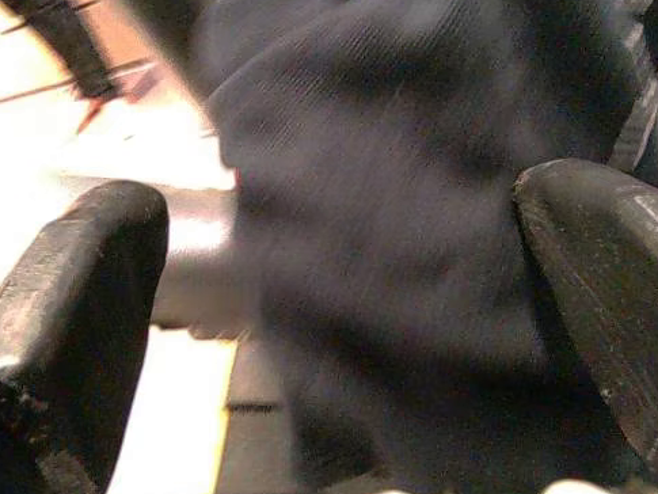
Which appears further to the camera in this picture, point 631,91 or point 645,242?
point 631,91

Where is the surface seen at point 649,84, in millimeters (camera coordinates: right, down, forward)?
(60, -30, 102)

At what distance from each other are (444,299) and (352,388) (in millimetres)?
24

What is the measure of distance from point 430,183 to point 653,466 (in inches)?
2.06

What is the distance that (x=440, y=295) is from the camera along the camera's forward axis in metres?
0.098

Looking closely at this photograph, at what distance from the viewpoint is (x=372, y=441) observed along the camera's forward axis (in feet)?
0.346

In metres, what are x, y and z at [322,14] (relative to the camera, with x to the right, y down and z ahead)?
(-0.001, -0.044, 0.102)

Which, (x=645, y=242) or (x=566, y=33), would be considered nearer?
(x=645, y=242)

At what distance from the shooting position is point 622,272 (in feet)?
0.240

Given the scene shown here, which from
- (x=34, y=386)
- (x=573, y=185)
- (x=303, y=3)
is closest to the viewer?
(x=34, y=386)

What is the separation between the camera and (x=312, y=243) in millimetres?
101

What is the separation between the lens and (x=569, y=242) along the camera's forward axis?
8.6 centimetres

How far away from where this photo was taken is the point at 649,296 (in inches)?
2.68

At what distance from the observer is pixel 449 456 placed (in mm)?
102

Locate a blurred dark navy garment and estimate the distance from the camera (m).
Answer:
[411, 167], 0.098 m

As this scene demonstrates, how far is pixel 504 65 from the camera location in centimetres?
9.5

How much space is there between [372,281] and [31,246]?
5.5cm
